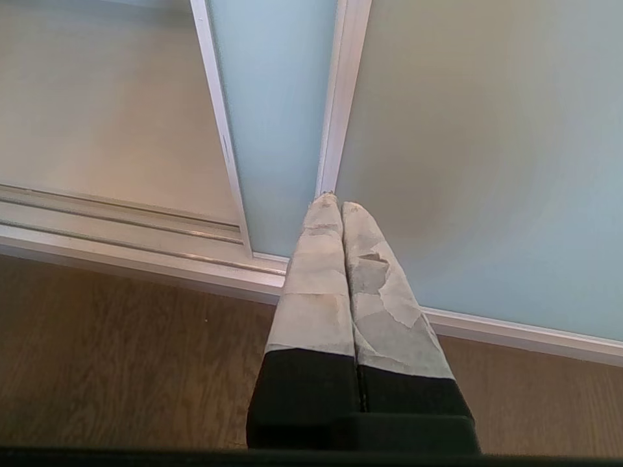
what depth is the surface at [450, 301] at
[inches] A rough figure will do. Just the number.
24
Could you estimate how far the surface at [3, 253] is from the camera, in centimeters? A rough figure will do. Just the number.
72
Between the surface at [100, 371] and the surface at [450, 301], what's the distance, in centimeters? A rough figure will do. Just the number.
55
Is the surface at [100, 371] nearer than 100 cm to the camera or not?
Yes.
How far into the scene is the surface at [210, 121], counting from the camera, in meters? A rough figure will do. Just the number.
0.78
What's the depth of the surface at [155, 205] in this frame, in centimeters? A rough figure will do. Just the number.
70
